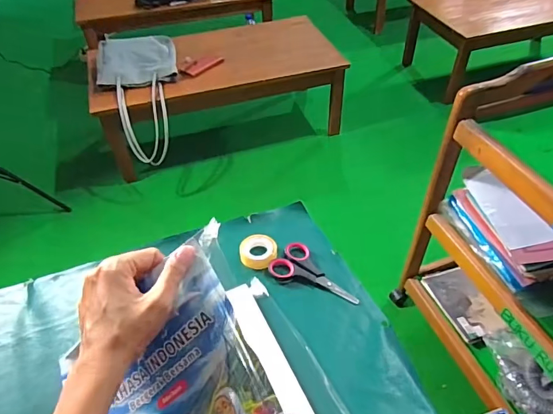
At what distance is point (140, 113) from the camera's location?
149.5cm

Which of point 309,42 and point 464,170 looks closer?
point 464,170

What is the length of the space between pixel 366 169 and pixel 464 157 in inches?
35.39

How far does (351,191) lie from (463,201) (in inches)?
36.51

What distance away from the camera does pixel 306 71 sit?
162.7 centimetres

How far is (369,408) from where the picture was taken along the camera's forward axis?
405 mm

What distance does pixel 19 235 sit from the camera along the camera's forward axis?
1533 millimetres

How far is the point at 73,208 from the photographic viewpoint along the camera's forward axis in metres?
1.65

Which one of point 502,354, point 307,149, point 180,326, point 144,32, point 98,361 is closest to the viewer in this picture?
point 98,361

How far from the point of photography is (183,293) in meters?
0.37

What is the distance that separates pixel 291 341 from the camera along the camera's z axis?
447mm

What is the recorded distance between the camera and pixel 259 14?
213.4 centimetres

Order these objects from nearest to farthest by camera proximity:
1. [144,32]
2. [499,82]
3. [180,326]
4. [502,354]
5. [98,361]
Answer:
[98,361] < [180,326] < [499,82] < [502,354] < [144,32]

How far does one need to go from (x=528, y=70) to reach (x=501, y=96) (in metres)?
0.07

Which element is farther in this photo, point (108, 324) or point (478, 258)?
point (478, 258)

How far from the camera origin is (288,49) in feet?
5.65

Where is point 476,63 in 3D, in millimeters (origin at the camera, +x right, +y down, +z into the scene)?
(1154, -830, 2416)

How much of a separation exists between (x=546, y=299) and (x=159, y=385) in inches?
32.21

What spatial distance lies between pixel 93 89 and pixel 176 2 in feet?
2.54

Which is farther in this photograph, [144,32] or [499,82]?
[144,32]

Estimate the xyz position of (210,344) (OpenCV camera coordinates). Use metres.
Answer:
(-0.056, 0.116, 0.359)

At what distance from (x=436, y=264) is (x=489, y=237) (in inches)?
13.82

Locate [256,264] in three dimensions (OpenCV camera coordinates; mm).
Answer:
(-25, 71, 519)
